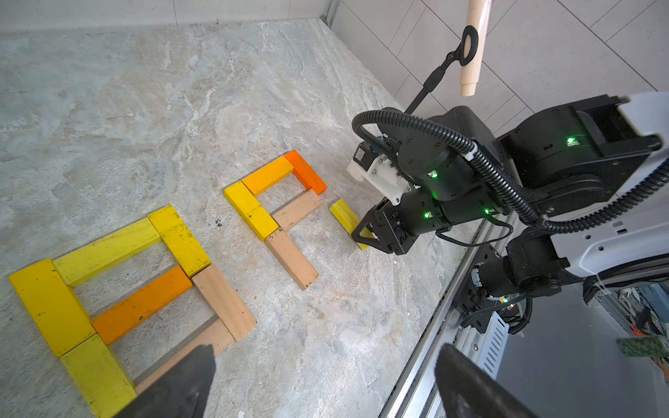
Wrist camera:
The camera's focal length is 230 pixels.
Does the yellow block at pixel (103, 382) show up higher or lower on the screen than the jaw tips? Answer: Lower.
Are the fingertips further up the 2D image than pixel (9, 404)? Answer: Yes.
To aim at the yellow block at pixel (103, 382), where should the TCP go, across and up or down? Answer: Left 20 centimeters / down 13 centimeters.
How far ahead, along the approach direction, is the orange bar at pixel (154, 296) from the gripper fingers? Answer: Approximately 13 centimeters.
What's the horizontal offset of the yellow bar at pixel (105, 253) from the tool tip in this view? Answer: Left 24 centimeters.
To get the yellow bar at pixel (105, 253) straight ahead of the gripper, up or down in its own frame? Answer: Down.
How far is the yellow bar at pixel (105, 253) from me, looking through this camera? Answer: Approximately 25 centimeters.
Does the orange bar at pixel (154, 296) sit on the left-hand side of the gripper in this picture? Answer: Yes.
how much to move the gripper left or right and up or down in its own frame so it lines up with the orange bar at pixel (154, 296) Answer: Left 18 centimeters / down 10 centimeters.
